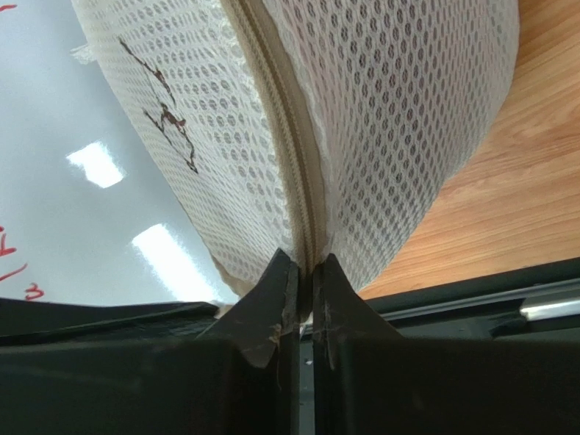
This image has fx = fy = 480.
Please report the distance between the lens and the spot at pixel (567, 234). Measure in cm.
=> The camera is 24.3 cm from the spot at pixel (567, 234).
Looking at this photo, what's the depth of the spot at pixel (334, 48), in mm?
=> 105 mm or so.
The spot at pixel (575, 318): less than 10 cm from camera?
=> no
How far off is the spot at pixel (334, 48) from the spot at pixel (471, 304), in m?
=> My estimate is 0.242 m.
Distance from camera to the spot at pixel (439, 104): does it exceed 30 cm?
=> no
